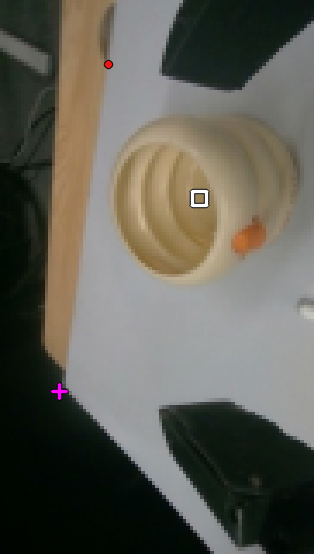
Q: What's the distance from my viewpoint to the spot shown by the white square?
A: The distance between the lens and the spot shown by the white square is 240 millimetres.
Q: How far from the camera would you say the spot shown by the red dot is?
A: Relative to the camera, the spot shown by the red dot sits at a depth of 303 millimetres.
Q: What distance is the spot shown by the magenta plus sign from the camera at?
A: The estimated depth of the spot shown by the magenta plus sign from the camera is 1232 millimetres.
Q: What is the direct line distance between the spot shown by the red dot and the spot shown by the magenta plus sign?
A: The distance of the spot shown by the red dot from the spot shown by the magenta plus sign is about 1179 millimetres.
